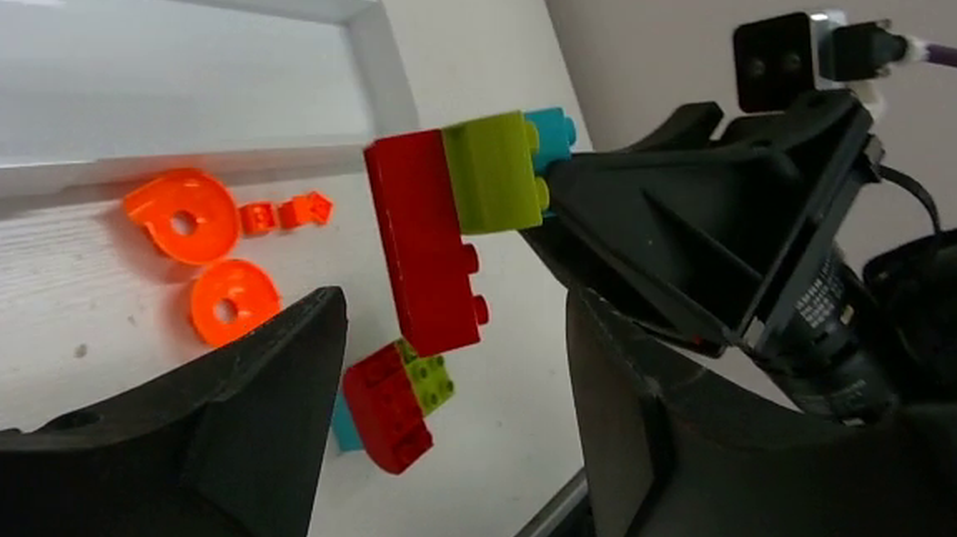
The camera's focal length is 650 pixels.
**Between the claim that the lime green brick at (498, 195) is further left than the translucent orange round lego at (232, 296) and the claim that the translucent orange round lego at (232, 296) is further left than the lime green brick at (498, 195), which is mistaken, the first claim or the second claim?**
the first claim

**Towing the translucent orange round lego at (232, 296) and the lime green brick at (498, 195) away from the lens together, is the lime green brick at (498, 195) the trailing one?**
yes

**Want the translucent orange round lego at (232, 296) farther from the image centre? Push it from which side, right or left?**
right

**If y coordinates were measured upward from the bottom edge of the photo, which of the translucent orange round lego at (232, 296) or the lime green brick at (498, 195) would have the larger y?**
the lime green brick

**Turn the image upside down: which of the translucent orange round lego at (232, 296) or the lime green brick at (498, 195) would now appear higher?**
the translucent orange round lego

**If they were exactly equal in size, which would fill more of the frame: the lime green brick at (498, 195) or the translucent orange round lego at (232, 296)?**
the lime green brick

